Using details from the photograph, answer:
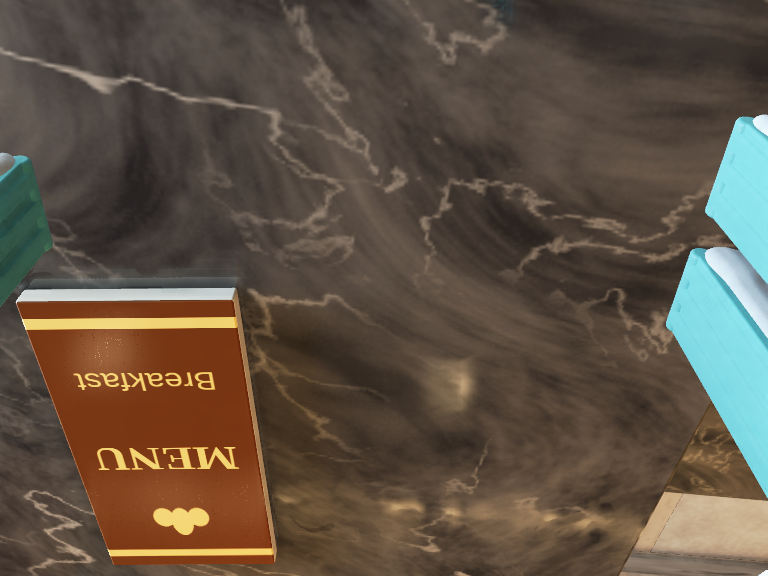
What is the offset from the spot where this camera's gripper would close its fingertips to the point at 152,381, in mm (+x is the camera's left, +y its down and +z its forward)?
(96, 53, 166)

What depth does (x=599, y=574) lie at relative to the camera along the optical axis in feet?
1.277

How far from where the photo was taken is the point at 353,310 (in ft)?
0.939

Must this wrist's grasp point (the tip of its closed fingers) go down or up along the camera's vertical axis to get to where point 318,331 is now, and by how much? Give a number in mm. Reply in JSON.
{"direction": "down", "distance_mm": 32}

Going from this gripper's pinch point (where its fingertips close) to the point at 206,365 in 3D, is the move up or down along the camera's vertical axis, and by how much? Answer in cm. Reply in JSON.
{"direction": "down", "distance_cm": 4.6}

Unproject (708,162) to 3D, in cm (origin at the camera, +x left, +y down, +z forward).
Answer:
(-11.6, -4.5, 25.0)

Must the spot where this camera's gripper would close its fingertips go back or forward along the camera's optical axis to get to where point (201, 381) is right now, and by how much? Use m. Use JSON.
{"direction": "forward", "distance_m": 0.166}

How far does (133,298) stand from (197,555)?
0.162 m

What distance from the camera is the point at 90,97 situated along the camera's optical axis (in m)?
0.236

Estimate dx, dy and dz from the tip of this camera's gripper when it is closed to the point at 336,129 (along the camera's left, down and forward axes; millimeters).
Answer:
(15, -41, 113)

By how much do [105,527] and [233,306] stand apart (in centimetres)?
15.8

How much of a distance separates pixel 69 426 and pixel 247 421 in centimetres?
7.9

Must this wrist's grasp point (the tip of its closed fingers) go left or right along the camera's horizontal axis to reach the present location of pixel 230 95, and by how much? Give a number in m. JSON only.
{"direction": "left", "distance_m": 0.050}

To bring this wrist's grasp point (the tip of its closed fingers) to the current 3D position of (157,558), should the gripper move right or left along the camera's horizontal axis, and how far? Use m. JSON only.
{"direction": "left", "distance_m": 0.116}

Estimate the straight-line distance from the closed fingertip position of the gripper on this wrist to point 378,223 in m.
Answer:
0.134

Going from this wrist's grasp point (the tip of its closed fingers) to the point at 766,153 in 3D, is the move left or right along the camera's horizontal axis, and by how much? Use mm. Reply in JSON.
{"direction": "right", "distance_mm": 62}

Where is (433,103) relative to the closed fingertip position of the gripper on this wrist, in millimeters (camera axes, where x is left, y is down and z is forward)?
(-19, -49, 108)

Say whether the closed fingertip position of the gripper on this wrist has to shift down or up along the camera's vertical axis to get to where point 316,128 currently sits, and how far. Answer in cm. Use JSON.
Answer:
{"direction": "up", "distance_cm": 4.2}

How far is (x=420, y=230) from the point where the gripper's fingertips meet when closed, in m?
0.137

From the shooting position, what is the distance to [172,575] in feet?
1.273
